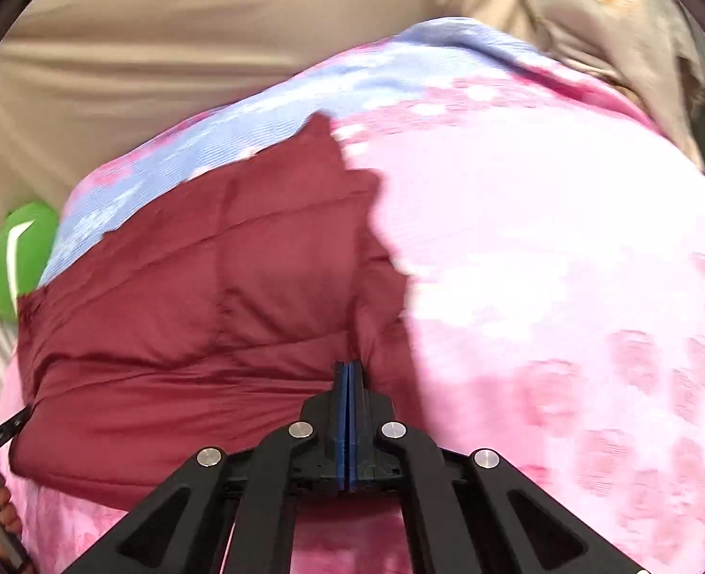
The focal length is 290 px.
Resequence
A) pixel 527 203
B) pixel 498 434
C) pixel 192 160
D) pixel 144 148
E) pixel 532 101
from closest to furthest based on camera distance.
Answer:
1. pixel 498 434
2. pixel 527 203
3. pixel 532 101
4. pixel 192 160
5. pixel 144 148

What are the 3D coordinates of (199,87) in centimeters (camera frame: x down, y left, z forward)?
(-42.2, 32.0, 45.2)

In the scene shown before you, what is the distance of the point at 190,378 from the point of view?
0.131 m

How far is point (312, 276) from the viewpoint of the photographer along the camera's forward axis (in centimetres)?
13.5

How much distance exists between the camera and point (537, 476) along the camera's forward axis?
77mm

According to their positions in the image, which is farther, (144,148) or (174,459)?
(144,148)

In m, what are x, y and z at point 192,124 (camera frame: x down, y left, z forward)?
(-0.368, 0.357, 0.517)

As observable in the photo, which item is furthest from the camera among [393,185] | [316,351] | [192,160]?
[192,160]

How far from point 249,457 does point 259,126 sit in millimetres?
459

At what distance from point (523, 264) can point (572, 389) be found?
0.251 feet

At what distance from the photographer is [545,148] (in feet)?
0.716

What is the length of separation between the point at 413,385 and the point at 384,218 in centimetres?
12.5

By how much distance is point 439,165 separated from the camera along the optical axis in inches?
9.20

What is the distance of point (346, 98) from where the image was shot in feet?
1.275

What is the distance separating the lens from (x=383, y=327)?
0.444 feet

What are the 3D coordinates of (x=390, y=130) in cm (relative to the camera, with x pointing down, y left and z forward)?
(-17.7, -4.2, 29.9)

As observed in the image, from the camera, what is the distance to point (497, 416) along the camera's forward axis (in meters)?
0.101

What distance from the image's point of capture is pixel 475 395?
0.361 ft

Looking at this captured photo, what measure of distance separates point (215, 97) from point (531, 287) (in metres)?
0.667

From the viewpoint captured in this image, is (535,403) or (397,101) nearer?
(535,403)

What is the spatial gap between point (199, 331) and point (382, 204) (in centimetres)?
15.4

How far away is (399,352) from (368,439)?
0.059 metres

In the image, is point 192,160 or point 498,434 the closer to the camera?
point 498,434
